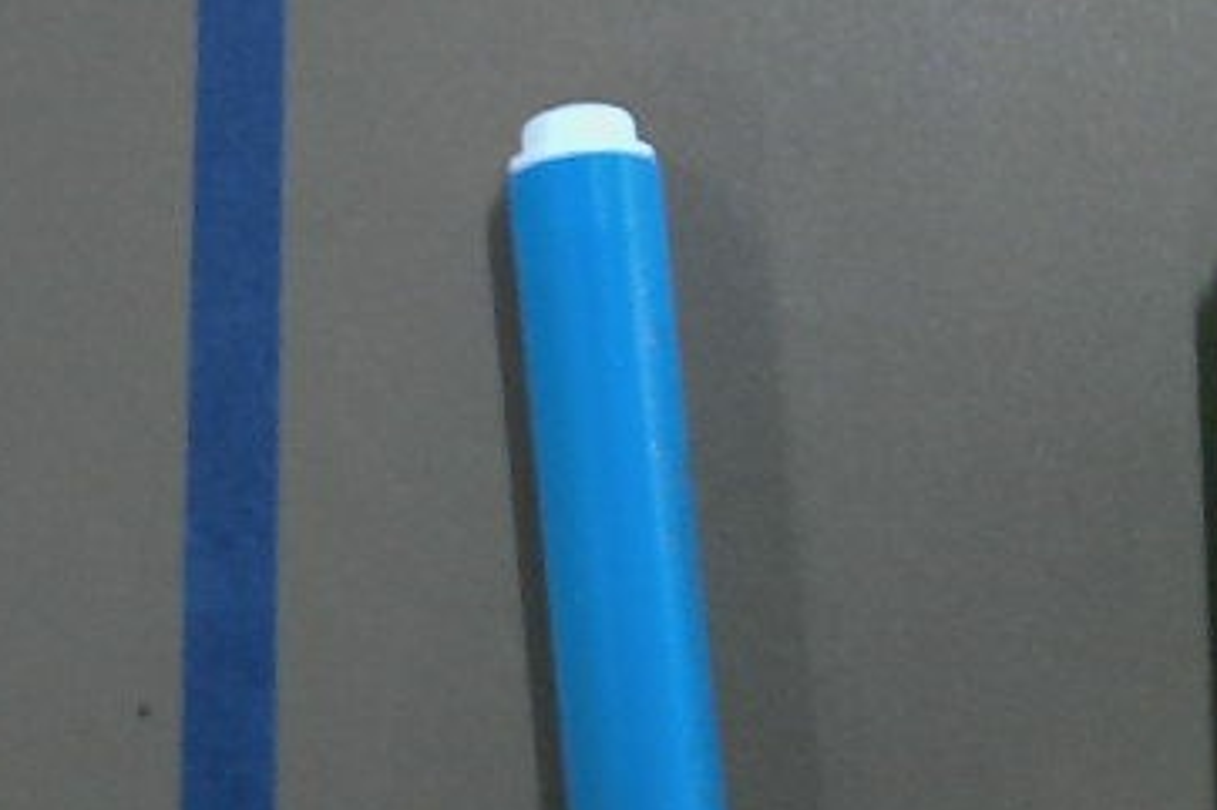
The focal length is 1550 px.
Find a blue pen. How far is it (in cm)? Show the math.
Pixel: (586, 193)
Endpoints: (552, 608), (699, 594)
Span in pixels = √((699 − 552)² + (608 − 594)²) = 148 px
True span ≈ 1.4 cm
Distance = focal length × true span / span in pixels = 1550 × 1.4 / 148 = 14.7 cm
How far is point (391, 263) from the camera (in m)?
0.169
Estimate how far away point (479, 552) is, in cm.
16.4
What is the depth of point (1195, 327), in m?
0.163
